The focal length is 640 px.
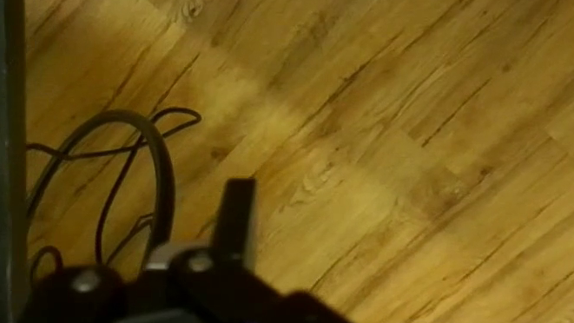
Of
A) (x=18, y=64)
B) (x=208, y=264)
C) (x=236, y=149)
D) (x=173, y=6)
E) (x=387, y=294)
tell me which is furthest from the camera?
(x=387, y=294)

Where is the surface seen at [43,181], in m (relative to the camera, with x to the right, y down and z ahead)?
(-0.376, 0.031, 1.012)

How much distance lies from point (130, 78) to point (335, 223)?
1.356 feet

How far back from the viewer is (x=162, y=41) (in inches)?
36.06

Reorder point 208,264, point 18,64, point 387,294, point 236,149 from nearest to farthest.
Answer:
point 208,264, point 18,64, point 236,149, point 387,294

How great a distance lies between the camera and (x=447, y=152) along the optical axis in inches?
40.38

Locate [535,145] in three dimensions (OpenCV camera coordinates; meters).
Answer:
(0.406, -0.026, 1.023)

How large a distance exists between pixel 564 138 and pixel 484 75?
0.19 m

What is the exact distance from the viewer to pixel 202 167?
3.341 feet

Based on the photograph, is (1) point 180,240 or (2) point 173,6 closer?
(2) point 173,6

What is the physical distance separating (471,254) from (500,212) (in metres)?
0.10

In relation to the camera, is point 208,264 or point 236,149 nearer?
point 208,264

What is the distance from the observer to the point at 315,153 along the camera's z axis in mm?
1018

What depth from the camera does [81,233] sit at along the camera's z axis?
3.538 feet

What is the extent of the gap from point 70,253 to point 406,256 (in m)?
0.58

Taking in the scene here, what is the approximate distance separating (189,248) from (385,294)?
1.10m

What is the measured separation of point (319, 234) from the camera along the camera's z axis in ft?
3.60

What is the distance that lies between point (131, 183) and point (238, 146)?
0.604 feet

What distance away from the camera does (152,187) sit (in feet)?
3.40

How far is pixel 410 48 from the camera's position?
92.9 cm

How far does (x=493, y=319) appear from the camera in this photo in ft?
4.00

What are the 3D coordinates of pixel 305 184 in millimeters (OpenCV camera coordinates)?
(30, 37, 1047)
